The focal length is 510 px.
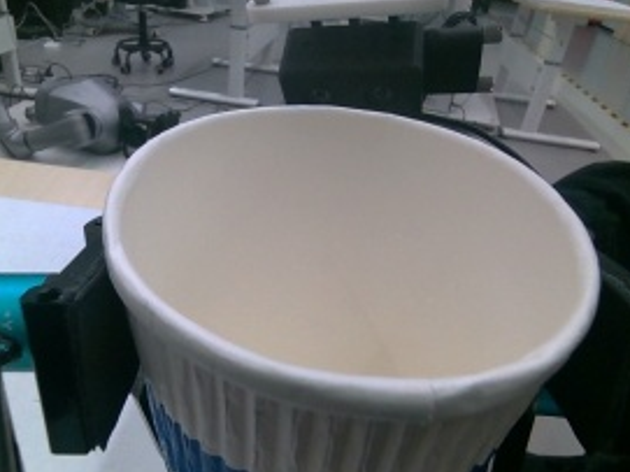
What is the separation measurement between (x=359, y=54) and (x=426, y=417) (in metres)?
0.115

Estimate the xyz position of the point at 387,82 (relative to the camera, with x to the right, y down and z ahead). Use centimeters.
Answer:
(2.0, -4.3, 14.3)

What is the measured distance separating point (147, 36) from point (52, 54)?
0.609 metres

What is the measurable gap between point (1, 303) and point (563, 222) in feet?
0.282

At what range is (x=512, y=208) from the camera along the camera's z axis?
87 millimetres

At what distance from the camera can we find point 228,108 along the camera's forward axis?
2.672 m

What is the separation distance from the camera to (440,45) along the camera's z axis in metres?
0.144

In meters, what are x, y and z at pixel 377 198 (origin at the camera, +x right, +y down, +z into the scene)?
(0.012, -0.007, 0.102)

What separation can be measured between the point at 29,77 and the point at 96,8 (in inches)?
56.04

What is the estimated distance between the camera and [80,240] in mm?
437

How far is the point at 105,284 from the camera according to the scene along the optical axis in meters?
0.074

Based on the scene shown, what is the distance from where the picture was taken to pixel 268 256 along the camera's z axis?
10.1 centimetres

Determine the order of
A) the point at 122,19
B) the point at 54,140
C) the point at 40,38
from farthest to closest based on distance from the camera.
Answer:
the point at 122,19 → the point at 40,38 → the point at 54,140

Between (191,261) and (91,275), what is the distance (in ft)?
0.069

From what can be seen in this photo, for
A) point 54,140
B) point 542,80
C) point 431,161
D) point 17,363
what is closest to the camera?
point 17,363

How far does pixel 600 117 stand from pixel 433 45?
3.575m

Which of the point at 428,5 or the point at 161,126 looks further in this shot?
the point at 161,126

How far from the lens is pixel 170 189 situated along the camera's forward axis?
85 millimetres

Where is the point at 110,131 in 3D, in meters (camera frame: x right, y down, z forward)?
(-0.787, -0.402, 1.884)

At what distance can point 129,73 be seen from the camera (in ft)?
9.862

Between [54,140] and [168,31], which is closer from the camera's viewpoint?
[54,140]

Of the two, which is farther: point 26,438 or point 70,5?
point 70,5

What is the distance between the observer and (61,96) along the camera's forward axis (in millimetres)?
1859
